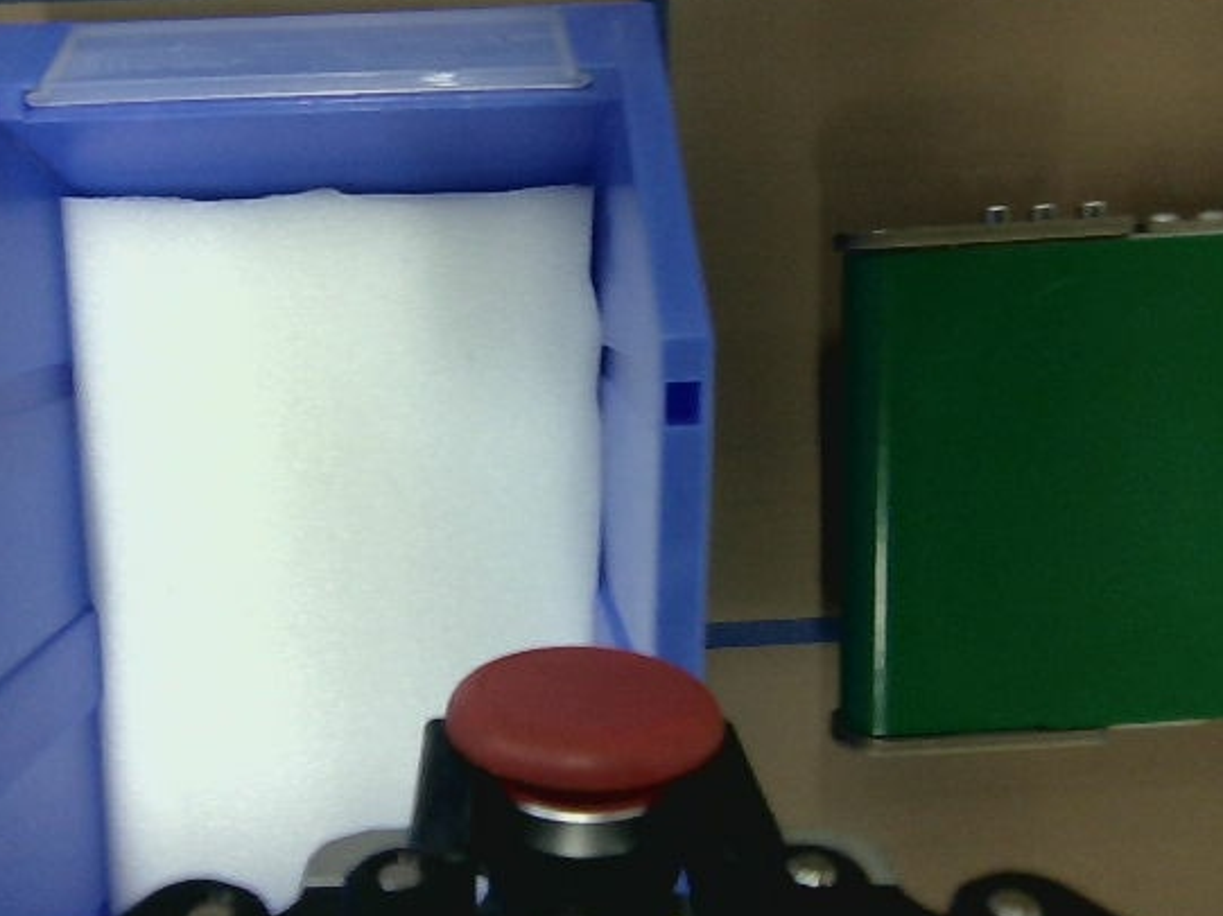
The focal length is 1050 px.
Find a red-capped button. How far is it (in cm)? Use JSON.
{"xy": [579, 727], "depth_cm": 13.5}
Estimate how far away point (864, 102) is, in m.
0.365
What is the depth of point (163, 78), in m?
0.298
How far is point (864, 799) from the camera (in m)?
0.404
